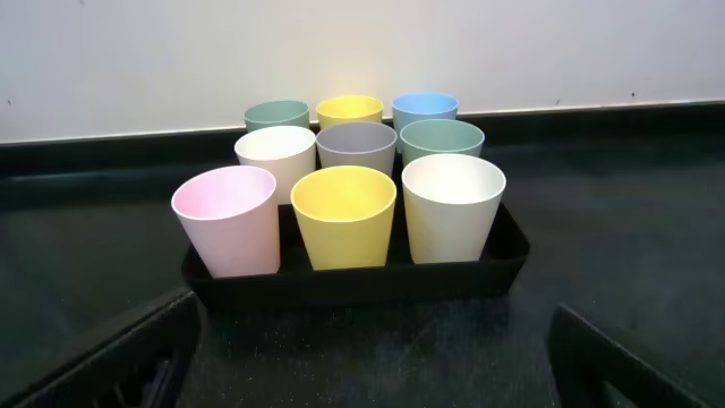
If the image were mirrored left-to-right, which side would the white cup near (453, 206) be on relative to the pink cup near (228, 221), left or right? Left.
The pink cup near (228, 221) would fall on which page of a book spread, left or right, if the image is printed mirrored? Right.
